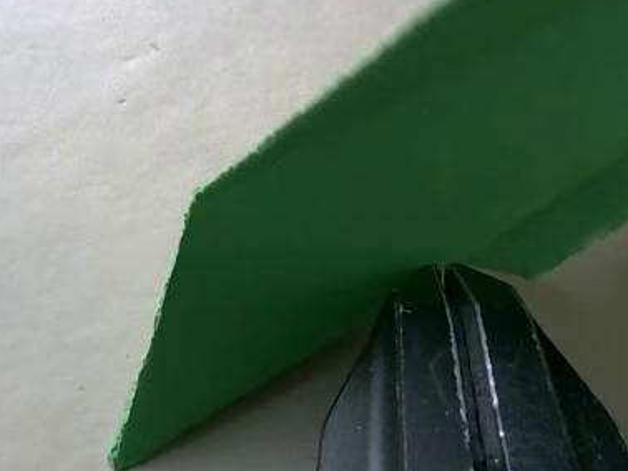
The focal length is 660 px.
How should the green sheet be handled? Gently, to avoid tearing it
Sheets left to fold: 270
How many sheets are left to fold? 270 sheets
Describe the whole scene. A green, paper-like sheet with slightly rough edges stands out against a pale, off-white surface. Dark gripper fingers with worn, light edges reach in from the bottom and meet the sheet.
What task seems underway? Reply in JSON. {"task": "gripping or folding a green sheet"}
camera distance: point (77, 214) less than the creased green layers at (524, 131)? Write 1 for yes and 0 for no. 0
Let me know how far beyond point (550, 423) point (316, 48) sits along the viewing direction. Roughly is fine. That's about 8 cm.
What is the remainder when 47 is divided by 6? The remainder is 5.
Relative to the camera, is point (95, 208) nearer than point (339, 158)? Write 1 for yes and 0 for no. 0
